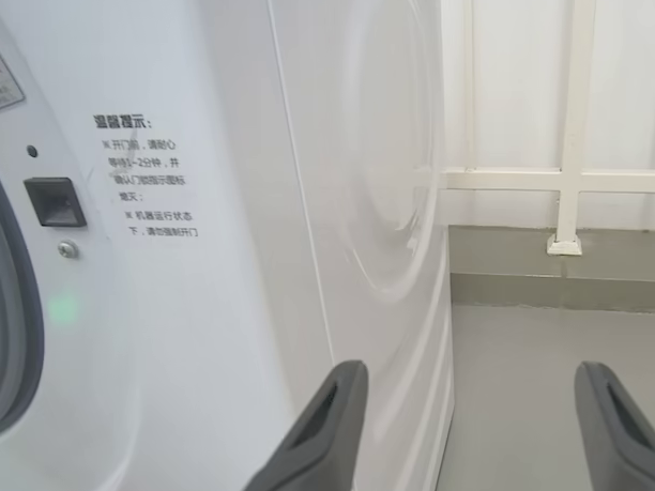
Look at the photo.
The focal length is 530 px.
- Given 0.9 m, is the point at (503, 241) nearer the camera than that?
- nope
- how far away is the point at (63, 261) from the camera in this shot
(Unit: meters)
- 0.281 m or so.
